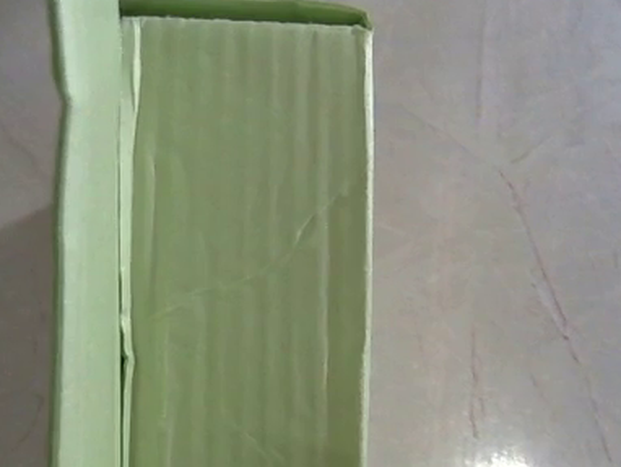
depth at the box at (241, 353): 0.086 m
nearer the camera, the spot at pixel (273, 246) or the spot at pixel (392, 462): the spot at pixel (273, 246)
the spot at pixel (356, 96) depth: 0.096 m
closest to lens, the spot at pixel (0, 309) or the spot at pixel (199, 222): the spot at pixel (199, 222)
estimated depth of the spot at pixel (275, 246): 0.090 m
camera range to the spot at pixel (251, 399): 0.085 m
